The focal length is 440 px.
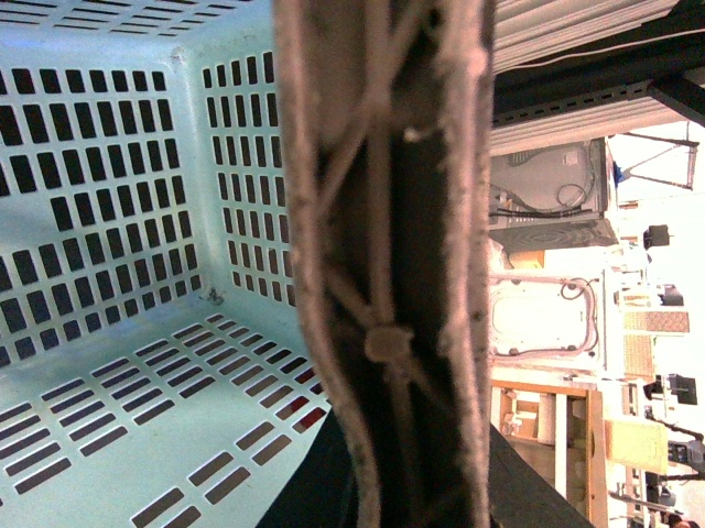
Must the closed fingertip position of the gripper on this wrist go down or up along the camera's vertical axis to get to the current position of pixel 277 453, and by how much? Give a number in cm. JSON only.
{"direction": "down", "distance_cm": 8.1}

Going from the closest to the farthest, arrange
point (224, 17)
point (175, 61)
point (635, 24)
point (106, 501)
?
1. point (106, 501)
2. point (224, 17)
3. point (175, 61)
4. point (635, 24)

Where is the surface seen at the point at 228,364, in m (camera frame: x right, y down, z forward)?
(-0.087, 0.067, 0.308)

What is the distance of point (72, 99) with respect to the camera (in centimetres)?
26.7

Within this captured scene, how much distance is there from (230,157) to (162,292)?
118 millimetres

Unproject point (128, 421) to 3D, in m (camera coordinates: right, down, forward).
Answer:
(-0.135, 0.092, 0.263)

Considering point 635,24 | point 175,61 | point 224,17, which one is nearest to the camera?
point 224,17

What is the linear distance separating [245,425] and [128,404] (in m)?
0.08

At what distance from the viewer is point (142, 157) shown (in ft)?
1.01

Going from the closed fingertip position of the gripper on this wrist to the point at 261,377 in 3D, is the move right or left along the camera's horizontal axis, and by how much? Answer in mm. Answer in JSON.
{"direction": "left", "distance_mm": 70}

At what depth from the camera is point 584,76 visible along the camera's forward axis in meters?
0.68

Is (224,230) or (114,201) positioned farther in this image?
(224,230)

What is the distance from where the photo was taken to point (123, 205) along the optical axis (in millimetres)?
306

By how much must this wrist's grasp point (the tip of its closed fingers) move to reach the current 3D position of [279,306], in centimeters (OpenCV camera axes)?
(-6.5, 0.7, 23.6)

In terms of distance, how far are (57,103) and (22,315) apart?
0.440ft

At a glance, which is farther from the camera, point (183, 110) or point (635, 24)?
point (635, 24)

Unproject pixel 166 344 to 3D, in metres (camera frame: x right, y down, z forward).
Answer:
(-0.139, 0.057, 0.330)

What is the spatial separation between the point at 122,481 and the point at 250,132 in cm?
22.3

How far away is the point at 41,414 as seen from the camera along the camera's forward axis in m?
0.27

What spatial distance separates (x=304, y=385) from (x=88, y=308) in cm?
16.2

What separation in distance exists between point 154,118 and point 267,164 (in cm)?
8.7

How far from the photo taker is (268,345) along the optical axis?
323 mm

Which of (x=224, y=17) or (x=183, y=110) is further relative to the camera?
(x=183, y=110)

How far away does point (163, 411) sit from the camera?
0.886ft

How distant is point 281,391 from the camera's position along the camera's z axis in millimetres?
284

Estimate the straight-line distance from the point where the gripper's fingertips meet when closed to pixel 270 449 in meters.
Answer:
0.17

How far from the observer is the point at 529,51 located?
689 millimetres
